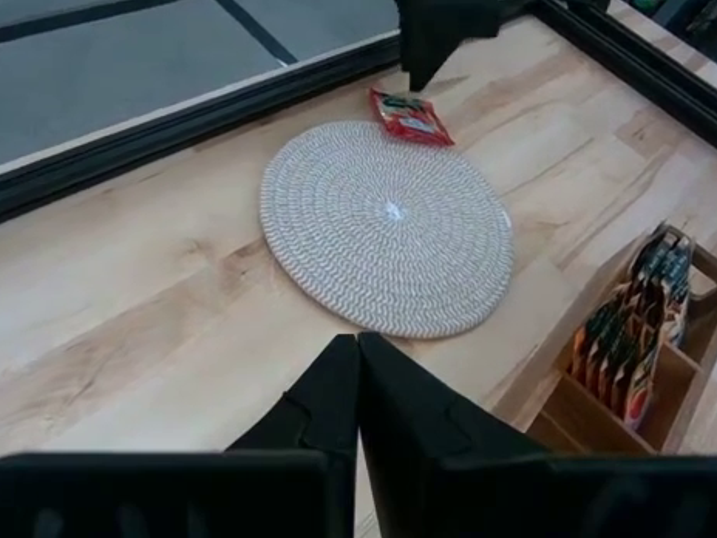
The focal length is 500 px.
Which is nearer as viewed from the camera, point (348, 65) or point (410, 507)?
point (410, 507)

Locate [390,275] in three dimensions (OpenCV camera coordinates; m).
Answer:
(0.021, 0.005, 0.346)

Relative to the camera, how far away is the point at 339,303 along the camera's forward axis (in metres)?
0.323

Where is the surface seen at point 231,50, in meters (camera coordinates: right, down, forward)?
(-0.464, -0.794, 1.778)

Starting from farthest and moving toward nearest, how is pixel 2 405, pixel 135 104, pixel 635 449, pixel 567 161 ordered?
pixel 135 104 > pixel 567 161 > pixel 635 449 > pixel 2 405

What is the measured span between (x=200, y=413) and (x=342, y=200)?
0.598 ft

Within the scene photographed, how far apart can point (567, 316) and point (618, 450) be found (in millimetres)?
109

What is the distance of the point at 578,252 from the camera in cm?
42.7

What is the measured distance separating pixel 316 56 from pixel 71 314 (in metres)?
0.311

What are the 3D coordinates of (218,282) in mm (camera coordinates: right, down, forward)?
(-89, 8, 312)

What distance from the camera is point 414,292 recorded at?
344 mm

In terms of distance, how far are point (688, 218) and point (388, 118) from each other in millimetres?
302

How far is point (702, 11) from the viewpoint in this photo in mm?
2318

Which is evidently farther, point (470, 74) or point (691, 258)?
point (470, 74)

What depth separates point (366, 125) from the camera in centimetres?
42.5

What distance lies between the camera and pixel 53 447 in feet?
0.767

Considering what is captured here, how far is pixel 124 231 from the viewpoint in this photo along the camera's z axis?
31.1 centimetres

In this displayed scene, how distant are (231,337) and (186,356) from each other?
0.093ft

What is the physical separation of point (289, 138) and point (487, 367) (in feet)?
0.749

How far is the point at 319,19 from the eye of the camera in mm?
2045

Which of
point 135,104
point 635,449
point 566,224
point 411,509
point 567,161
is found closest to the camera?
point 411,509

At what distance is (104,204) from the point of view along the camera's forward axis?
31.6cm

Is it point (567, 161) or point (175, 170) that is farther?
point (567, 161)
